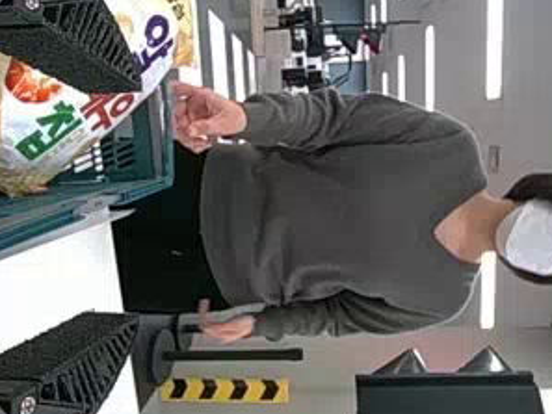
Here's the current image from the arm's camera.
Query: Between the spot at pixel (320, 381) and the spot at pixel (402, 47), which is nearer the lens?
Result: spot at pixel (320, 381)
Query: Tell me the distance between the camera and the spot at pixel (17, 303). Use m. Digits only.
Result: 0.45
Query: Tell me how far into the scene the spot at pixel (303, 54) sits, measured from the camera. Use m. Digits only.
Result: 8.78
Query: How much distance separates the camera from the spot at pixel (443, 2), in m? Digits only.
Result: 5.18
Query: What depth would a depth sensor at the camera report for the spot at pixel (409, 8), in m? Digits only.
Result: 6.91
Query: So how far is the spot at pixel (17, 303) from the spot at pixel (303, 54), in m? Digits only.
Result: 9.06
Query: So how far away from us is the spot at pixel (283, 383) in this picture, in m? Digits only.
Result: 2.43
